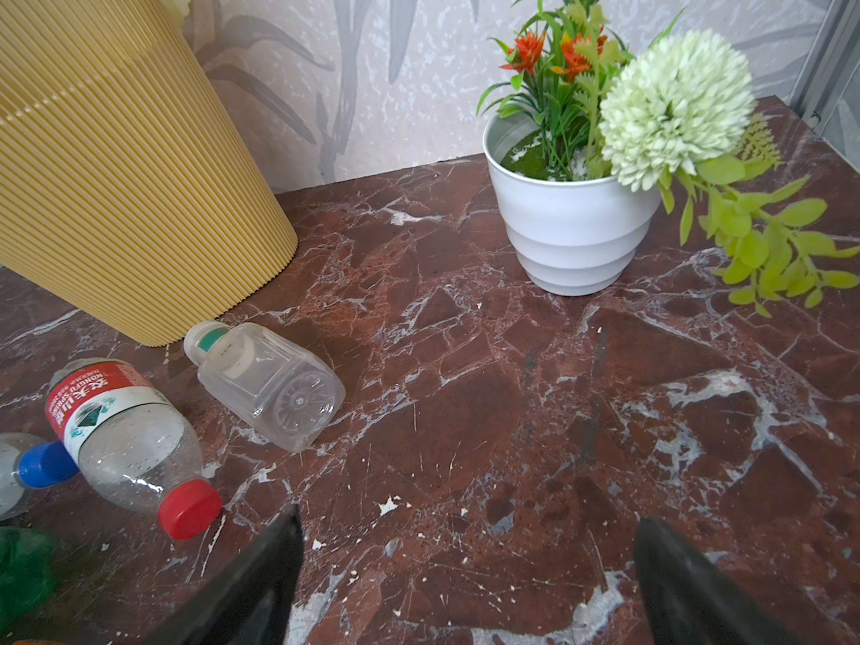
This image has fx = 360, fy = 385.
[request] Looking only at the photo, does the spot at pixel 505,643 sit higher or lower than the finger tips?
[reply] lower
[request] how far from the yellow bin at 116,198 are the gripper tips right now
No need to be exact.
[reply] 14 inches
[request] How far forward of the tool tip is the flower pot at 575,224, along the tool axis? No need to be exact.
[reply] 7 inches
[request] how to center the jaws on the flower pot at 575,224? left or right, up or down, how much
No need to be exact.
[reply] 3 inches to the right / 1 inch up
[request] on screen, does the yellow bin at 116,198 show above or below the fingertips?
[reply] above
